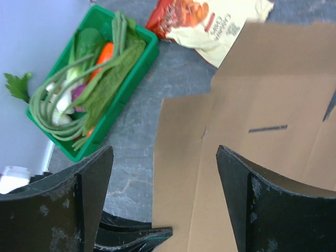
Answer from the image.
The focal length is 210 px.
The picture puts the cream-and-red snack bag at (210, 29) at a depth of 0.486 m.
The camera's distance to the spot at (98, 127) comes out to 0.496 m.
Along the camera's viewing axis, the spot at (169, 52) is 0.535 m out.
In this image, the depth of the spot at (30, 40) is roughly 0.564 m.
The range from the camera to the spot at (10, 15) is 0.510 m.
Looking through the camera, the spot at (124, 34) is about 0.512 m away.
